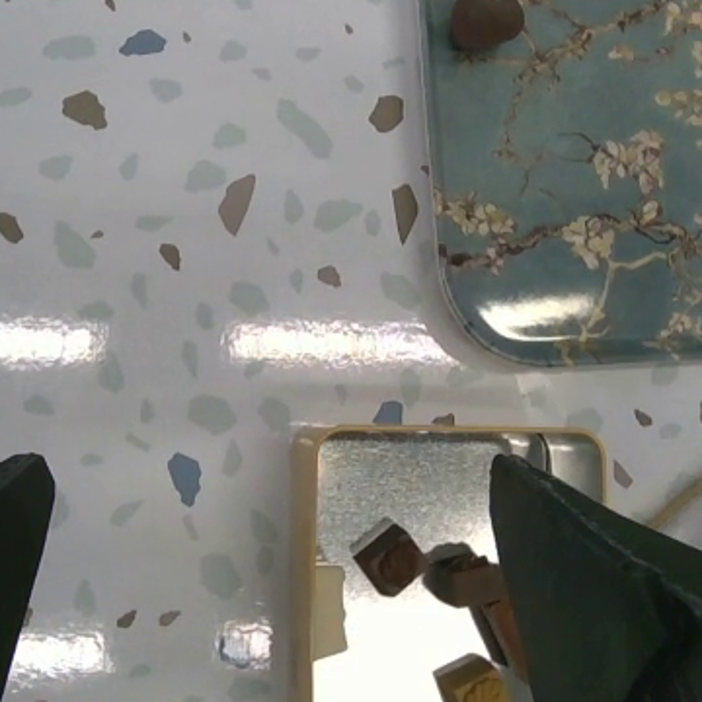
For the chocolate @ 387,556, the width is 2.4 centimetres.
